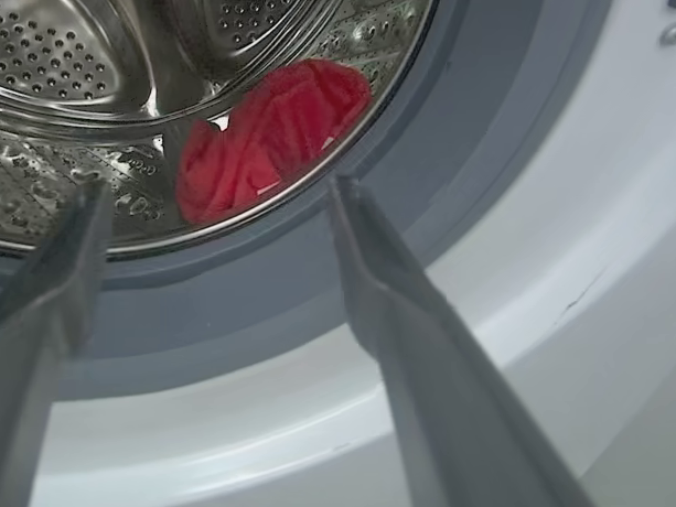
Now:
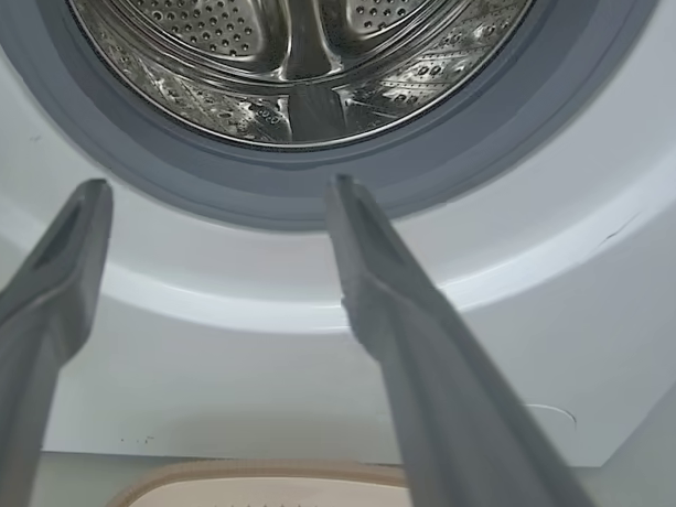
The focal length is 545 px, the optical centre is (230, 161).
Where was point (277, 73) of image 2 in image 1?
[147, 108]
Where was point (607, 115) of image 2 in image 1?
[550, 172]
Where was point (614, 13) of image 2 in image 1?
[552, 53]
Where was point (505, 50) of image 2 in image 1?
[404, 92]
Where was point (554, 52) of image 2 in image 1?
[473, 106]
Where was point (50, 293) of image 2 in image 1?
on the gripper
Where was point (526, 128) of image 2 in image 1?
[454, 210]
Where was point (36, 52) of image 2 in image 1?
out of view
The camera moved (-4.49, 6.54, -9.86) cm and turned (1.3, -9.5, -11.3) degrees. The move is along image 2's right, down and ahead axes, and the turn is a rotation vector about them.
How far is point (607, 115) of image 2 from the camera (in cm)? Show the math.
Same point in image 1: (550, 172)
Lens distortion: small
Corrected for the turn = (550, 172) rotated by (-1.3, 9.5, 11.3) degrees = (675, 266)
Parallax in y = 266 - 115 = 151 px
Pixels from centre = 266 - 161 = 105 px
Depth = (focal length * move down - pixels from centre * move ahead) / parallax = (545 * 6.54 - 105 * (-9.86)) / 151 = (3564.3 - (-1035.3)) / 151 = 4599.6 / 151 = 30.5 cm
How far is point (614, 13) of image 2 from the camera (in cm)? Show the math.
Same point in image 1: (552, 53)
Lens distortion: too large to triangulate
Depth ~ 26.5 cm
